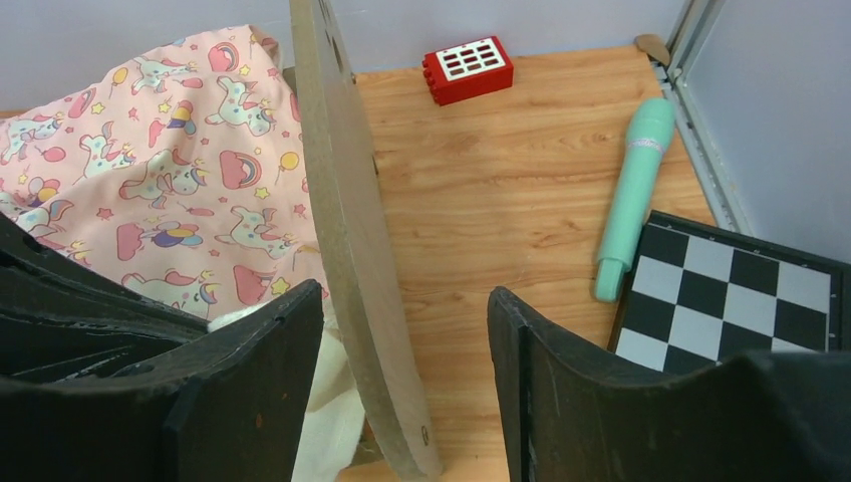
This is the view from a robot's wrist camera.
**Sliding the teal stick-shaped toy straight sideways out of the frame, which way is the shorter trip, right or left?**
right

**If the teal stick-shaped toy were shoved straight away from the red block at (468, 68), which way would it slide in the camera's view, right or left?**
right

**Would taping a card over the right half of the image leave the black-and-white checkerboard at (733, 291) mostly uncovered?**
no

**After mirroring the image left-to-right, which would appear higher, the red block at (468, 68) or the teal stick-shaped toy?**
the red block

